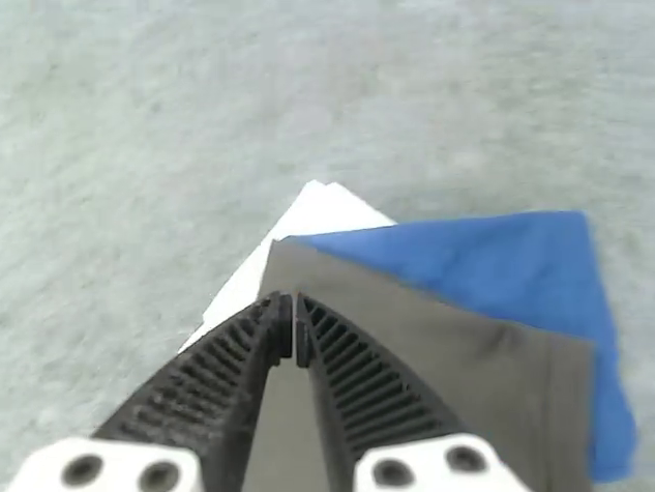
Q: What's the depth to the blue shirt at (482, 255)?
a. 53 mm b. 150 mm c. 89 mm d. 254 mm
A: d.
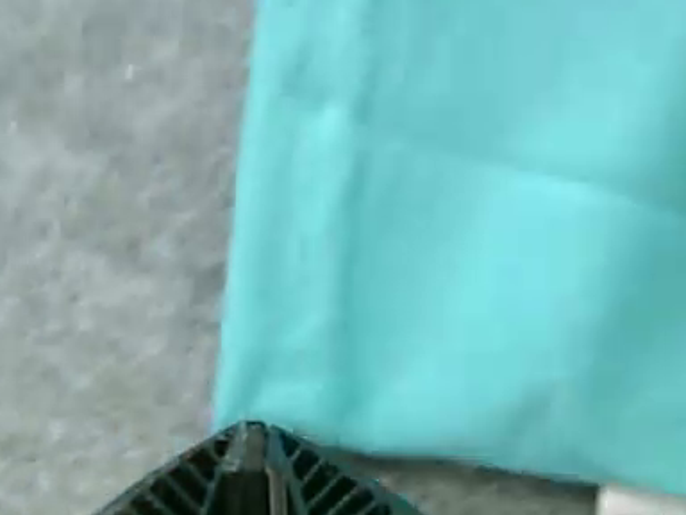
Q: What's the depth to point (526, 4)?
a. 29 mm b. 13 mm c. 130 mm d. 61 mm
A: c.
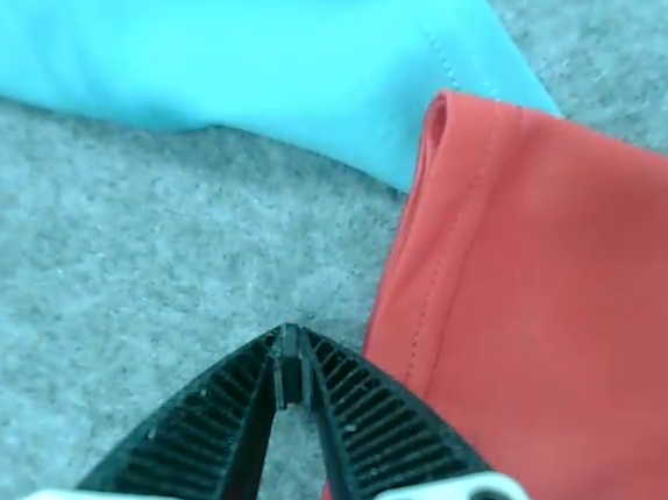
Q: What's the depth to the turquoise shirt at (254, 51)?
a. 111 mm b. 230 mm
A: a.
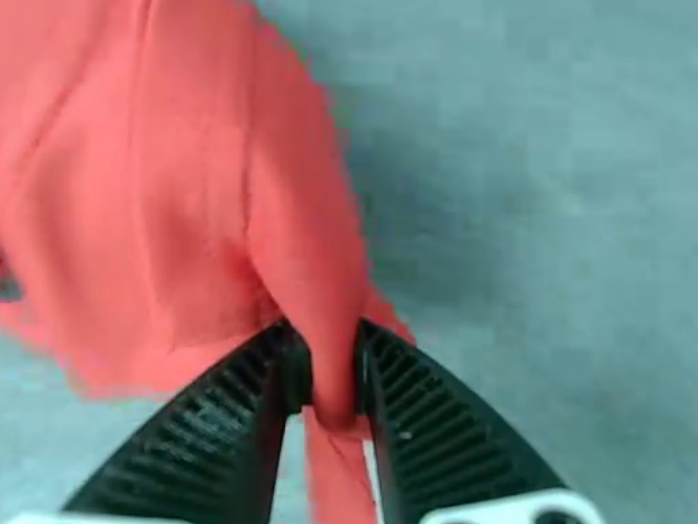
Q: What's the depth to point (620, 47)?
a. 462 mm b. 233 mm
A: b.
